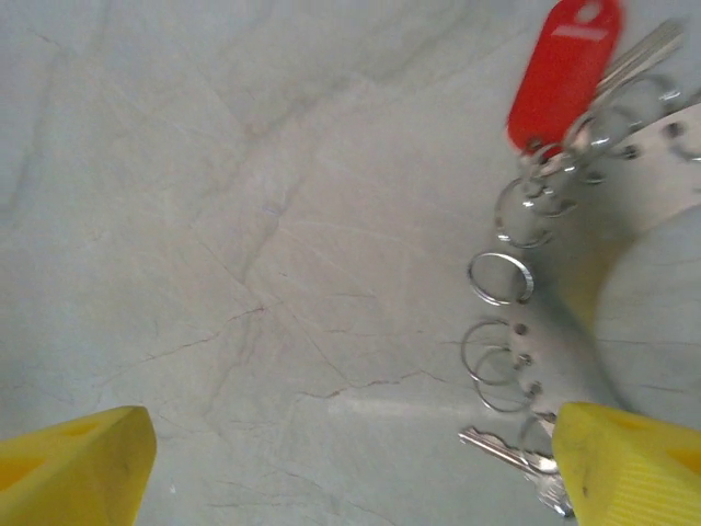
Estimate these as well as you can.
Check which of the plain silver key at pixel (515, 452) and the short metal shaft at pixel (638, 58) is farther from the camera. My answer is the plain silver key.
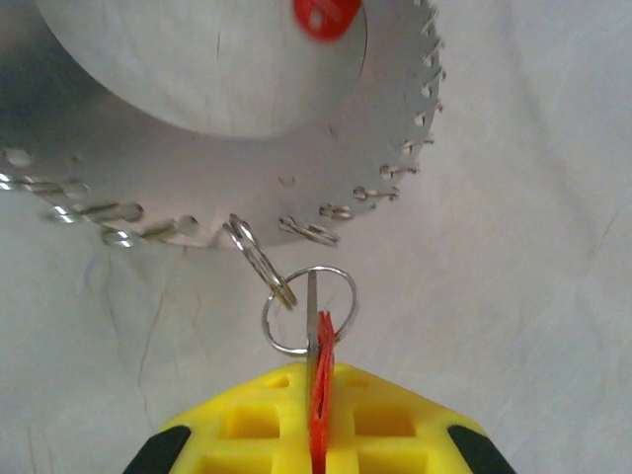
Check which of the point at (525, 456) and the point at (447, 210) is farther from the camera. My answer is the point at (525, 456).
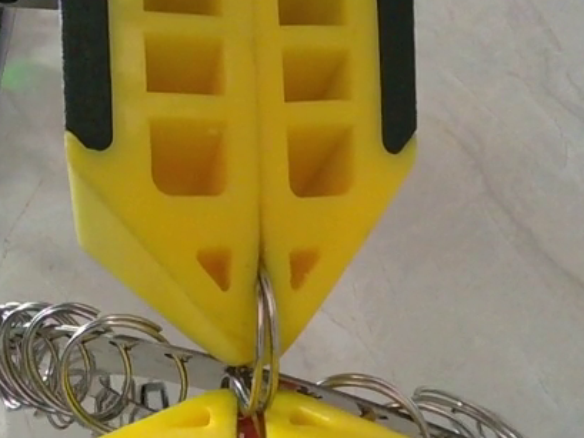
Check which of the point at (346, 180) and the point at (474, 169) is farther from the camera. My answer is the point at (474, 169).
